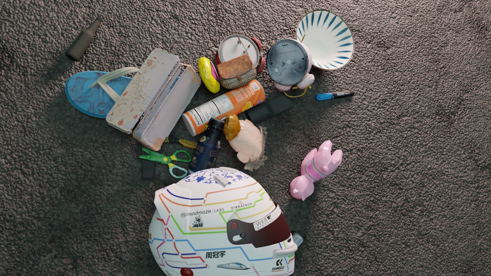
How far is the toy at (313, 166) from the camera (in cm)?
90.2
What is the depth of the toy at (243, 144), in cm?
86.0
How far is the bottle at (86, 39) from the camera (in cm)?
84.9
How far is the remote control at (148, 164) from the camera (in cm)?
85.0
